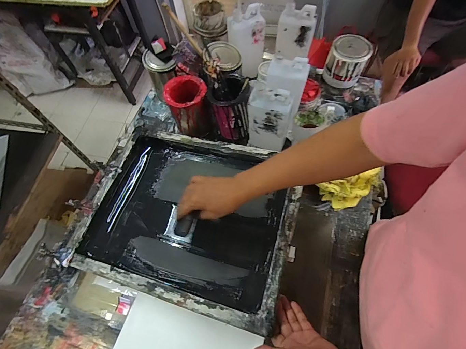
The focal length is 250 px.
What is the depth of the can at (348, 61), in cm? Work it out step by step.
Edge pixels: (360, 35), (331, 86)
True size: about 17.3 cm
Size in the image = sqrt((360 - 331)^2 + (86 - 35)^2) = 59 px
Distance from the camera = focal length * true size / size in the image = 250 * 17.3 / 59 = 73.3 cm
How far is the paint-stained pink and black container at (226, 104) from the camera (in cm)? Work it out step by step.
Edge pixels: (229, 73), (226, 141)
True size: about 18.3 cm
Size in the image = sqrt((229 - 226)^2 + (141 - 73)^2) = 68 px
Distance from the camera = focal length * true size / size in the image = 250 * 18.3 / 68 = 67.3 cm
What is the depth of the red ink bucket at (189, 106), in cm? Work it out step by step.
Edge pixels: (187, 74), (187, 135)
True size: about 16.9 cm
Size in the image = 135 - 74 = 61 px
Distance from the camera = focal length * true size / size in the image = 250 * 16.9 / 61 = 69.3 cm
